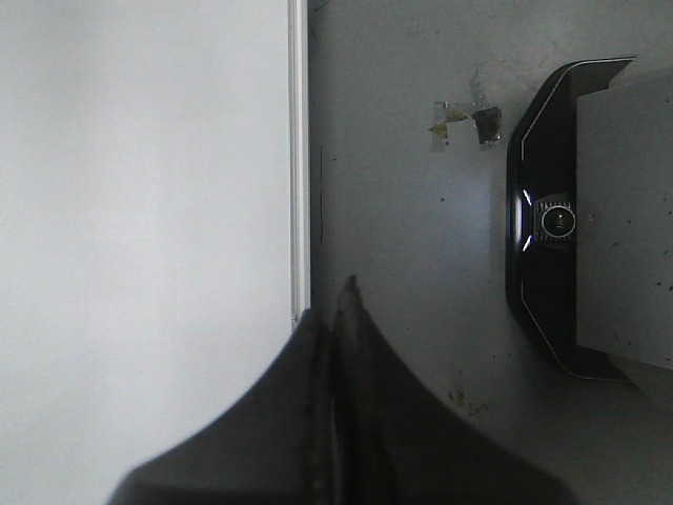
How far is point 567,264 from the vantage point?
0.849 meters

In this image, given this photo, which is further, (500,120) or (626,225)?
(500,120)

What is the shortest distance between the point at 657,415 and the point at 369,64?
0.843 m

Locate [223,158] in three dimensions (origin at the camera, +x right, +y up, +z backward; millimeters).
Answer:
(-76, 47, -346)

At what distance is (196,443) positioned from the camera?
2.63 inches

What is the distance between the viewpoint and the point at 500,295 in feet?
3.246

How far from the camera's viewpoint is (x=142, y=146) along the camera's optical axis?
309 mm

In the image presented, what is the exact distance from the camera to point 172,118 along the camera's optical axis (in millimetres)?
321

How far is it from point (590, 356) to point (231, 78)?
2.495 feet

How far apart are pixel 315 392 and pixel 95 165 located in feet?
0.830

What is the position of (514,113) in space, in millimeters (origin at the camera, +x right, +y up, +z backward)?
(334, 218, -975)

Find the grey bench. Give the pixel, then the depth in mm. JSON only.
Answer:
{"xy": [410, 210], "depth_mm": 1025}

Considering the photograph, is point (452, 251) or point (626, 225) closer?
point (626, 225)

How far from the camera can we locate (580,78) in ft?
2.787

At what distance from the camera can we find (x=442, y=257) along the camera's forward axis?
1014mm

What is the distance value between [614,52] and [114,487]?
3.305ft

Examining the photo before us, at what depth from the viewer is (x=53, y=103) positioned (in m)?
0.276

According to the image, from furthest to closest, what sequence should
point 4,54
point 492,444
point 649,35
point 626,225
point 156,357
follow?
point 649,35, point 626,225, point 156,357, point 4,54, point 492,444
